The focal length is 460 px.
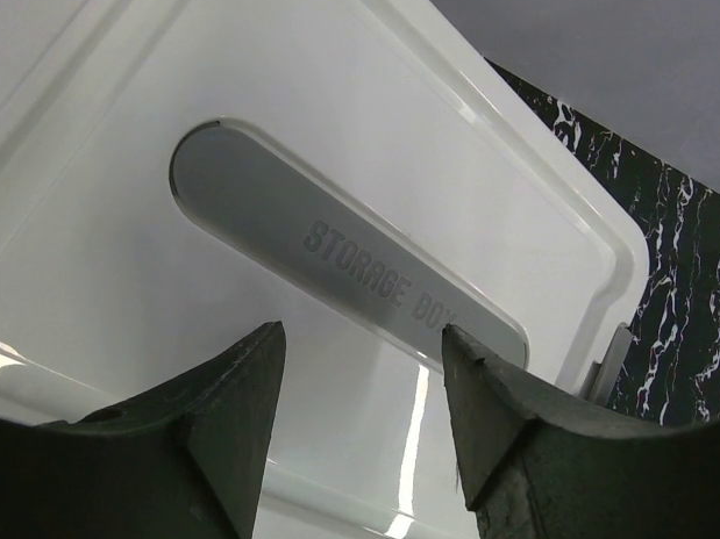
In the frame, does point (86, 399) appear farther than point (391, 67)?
No

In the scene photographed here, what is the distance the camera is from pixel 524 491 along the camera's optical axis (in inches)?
2.80

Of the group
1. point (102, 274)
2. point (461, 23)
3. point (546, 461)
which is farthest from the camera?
point (461, 23)

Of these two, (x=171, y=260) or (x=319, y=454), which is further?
(x=319, y=454)

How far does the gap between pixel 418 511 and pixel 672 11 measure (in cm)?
33.9

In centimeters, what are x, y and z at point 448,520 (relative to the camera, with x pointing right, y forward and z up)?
(3.8, 19.2, -10.9)

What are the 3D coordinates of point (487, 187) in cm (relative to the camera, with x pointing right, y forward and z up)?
(5.4, 19.0, 3.4)

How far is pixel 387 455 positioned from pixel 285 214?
100 millimetres

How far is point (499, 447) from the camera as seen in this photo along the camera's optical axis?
8.4 cm

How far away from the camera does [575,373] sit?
0.724ft

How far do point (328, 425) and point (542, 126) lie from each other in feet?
0.510

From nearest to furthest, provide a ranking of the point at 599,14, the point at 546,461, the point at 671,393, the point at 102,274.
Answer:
the point at 546,461 < the point at 102,274 < the point at 599,14 < the point at 671,393

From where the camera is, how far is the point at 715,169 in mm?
495

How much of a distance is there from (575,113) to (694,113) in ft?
0.323

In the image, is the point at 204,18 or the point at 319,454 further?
the point at 319,454

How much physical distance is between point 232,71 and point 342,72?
0.126 ft

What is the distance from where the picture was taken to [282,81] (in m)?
0.149

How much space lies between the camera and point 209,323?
0.463 ft

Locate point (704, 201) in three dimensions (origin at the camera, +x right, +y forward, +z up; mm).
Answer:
(420, 543, 83)

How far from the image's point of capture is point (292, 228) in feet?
0.497

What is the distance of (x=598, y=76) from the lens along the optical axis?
0.375 m

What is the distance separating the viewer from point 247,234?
145 millimetres

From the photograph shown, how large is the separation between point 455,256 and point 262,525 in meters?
0.121
